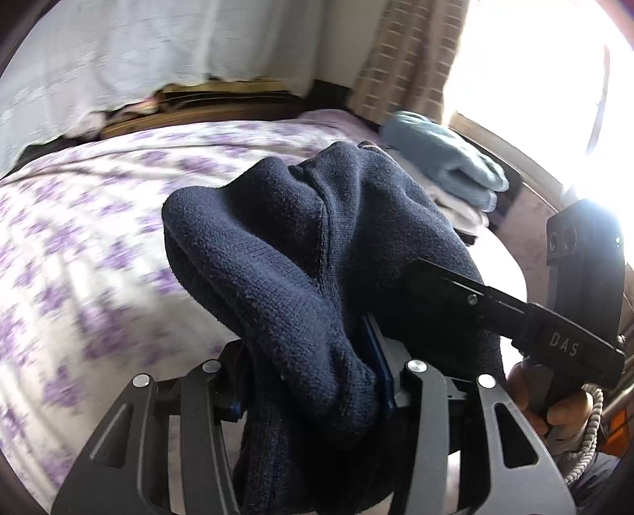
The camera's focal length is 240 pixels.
(1) Farther one, the spot at pixel x=328, y=332 or the spot at pixel x=499, y=200?
Solution: the spot at pixel x=499, y=200
(2) What's the depth of the spot at pixel x=209, y=116 in this frame?
Solution: 0.580 metres
(3) Judging by depth only, is the spot at pixel x=411, y=73 nearer to the viewer than the spot at pixel x=411, y=254?
Solution: no
